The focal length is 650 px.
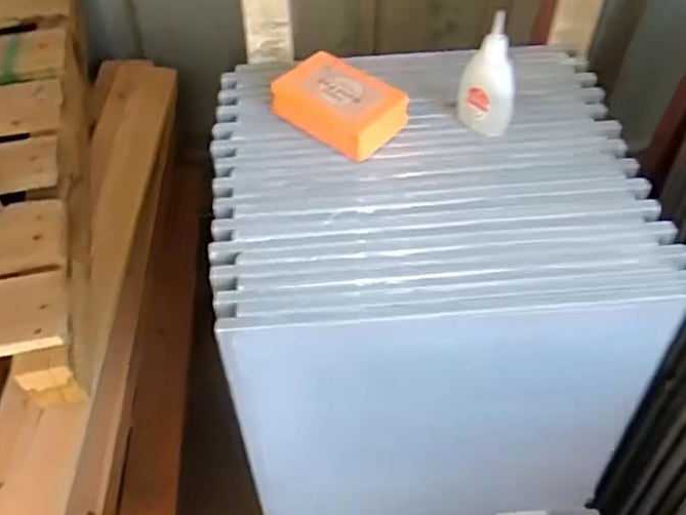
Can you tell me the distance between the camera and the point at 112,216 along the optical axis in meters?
0.79

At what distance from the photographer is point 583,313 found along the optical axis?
42.6 centimetres

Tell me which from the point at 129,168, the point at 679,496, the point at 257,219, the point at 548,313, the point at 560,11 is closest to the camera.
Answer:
the point at 548,313

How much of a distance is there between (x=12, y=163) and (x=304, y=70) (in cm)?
37.0

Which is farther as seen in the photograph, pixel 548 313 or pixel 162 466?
pixel 162 466

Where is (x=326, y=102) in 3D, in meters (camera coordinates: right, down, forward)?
(-0.013, -0.119, 0.496)

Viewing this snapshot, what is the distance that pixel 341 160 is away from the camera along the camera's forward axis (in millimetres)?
499

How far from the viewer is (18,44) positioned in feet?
2.71

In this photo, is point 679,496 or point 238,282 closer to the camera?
point 238,282

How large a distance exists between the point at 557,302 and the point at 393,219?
12.5 centimetres

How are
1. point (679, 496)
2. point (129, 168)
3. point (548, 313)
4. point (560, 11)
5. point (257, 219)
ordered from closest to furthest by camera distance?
point (548, 313), point (257, 219), point (560, 11), point (679, 496), point (129, 168)

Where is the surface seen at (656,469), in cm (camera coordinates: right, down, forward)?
(36.9, 24.9, 75.9)

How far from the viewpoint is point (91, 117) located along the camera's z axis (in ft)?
2.94

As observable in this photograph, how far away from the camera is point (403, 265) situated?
43.8 cm

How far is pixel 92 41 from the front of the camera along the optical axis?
1.11 m

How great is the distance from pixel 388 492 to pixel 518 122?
36.1cm

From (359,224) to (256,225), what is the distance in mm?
74

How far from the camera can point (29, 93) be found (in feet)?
2.57

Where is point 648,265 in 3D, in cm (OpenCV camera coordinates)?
(20.4, 0.5, 43.2)

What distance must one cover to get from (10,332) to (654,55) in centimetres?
111.0

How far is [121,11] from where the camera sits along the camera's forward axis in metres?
1.07

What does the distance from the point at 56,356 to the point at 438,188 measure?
38.6 cm

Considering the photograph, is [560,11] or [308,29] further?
[308,29]
